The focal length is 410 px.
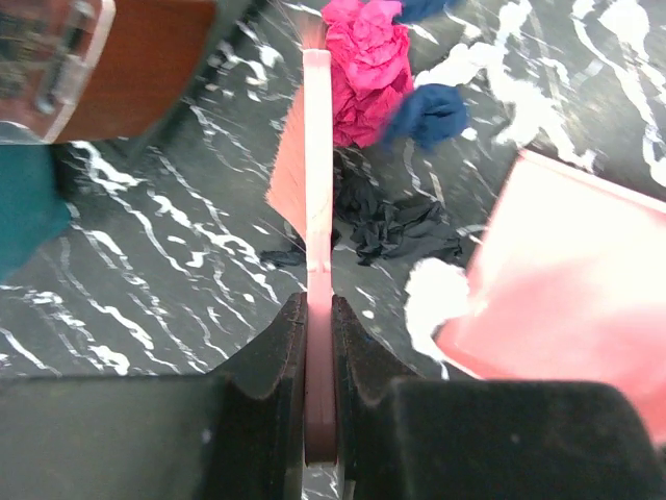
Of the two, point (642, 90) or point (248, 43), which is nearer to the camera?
point (642, 90)

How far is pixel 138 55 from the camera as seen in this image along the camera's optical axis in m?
0.176

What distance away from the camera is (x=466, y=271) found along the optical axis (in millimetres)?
251

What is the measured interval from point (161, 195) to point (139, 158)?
2.8 centimetres

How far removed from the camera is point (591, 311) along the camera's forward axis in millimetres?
242

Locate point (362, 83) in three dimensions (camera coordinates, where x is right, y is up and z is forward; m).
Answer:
(0.018, 0.082, 0.196)

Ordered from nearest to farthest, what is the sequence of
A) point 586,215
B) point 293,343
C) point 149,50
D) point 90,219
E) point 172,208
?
1. point 293,343
2. point 149,50
3. point 586,215
4. point 172,208
5. point 90,219

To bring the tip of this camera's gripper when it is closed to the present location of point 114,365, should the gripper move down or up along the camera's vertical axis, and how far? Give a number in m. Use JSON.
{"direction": "down", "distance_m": 0.088}

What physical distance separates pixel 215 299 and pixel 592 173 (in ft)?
0.855

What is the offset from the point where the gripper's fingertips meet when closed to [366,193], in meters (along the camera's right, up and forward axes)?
(0.027, 0.054, 0.098)

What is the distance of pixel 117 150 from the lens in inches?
9.94

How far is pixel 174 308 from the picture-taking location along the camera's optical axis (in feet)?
1.091

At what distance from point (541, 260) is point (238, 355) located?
0.673ft

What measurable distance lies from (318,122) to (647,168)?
0.588ft

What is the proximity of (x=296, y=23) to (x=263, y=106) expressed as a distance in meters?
0.048

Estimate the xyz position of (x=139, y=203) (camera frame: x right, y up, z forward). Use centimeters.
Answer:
(-13.4, 3.6, 29.2)

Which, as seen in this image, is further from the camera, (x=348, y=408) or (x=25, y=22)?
(x=25, y=22)

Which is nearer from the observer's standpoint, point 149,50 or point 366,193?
point 149,50

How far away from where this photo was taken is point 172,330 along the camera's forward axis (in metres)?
0.345

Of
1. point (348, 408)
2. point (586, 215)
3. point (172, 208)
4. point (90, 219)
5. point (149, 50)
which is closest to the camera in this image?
point (348, 408)

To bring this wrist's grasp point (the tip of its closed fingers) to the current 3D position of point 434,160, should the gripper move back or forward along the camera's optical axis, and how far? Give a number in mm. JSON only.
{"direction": "forward", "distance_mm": 80}

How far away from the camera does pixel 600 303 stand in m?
0.239

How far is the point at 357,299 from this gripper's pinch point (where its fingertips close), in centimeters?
13.9

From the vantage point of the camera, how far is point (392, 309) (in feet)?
0.924

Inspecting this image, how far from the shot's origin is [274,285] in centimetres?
29.7

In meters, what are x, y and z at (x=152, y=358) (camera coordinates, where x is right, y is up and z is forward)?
(-0.157, -0.096, 0.369)

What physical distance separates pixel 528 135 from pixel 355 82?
95mm
